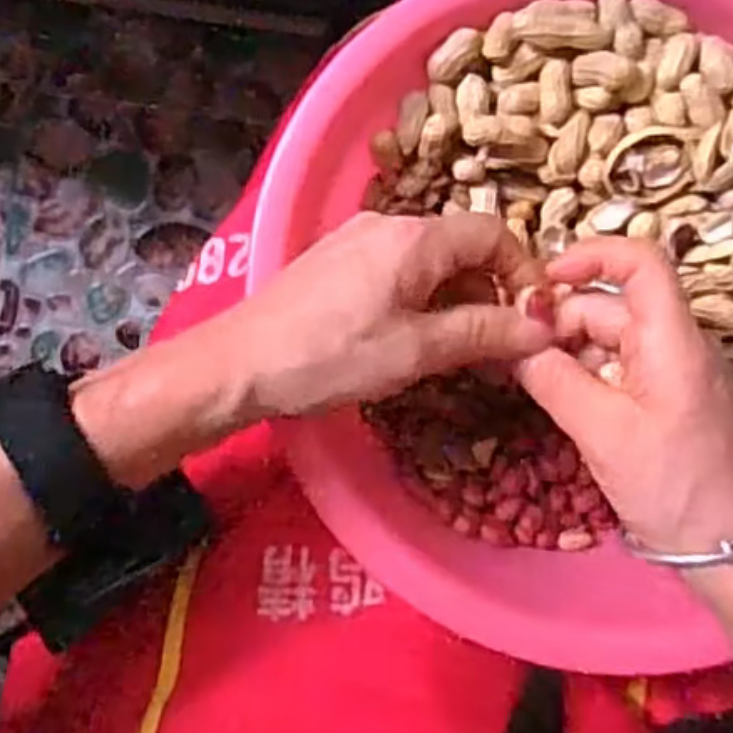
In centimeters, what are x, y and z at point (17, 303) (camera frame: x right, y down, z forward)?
(-35.1, -6.5, 96.4)

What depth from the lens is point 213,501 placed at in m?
0.393

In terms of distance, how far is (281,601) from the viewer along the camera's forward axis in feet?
1.256

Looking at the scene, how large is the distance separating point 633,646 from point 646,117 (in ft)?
0.656

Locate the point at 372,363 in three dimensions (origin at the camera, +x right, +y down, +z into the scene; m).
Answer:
(0.002, -0.002, 0.318)

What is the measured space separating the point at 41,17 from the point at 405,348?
796 millimetres

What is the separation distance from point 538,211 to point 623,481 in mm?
133

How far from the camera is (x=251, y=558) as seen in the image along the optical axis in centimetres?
38.8

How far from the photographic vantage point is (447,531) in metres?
0.404

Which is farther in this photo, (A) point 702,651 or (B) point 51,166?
(B) point 51,166

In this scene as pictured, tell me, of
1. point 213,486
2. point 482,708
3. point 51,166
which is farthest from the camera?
point 51,166

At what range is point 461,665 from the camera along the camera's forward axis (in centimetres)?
36.7

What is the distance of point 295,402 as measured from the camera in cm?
30.9

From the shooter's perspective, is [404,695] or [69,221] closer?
[404,695]

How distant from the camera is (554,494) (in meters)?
0.417

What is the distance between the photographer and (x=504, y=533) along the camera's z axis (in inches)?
16.08

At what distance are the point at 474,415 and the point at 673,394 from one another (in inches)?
4.11

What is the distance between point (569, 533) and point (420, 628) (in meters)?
0.081

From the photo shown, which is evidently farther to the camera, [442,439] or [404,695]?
[442,439]

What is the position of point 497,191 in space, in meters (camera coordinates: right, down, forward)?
(0.057, -0.077, 0.413)

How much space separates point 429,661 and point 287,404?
120 mm

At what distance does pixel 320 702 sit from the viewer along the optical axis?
364mm

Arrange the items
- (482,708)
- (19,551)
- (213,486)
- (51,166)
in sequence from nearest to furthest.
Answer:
1. (19,551)
2. (482,708)
3. (213,486)
4. (51,166)
